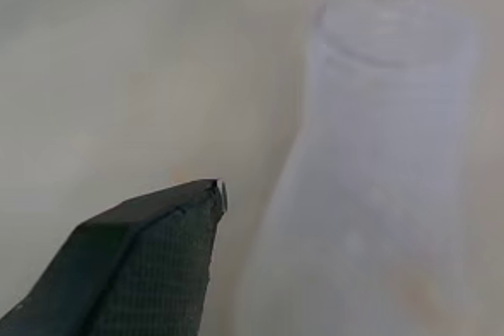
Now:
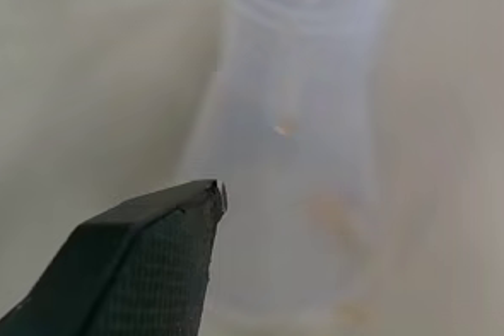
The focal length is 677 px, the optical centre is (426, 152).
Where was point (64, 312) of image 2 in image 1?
on the gripper
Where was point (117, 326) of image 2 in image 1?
on the gripper
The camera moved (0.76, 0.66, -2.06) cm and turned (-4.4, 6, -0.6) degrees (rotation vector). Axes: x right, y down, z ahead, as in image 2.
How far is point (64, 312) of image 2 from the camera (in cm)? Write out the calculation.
Match in image 1: it moves with the camera, so can't triangulate
Estimated depth ≈ 6.1 cm
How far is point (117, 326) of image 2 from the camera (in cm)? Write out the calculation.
Match in image 1: it moves with the camera, so can't triangulate
Estimated depth ≈ 6.5 cm
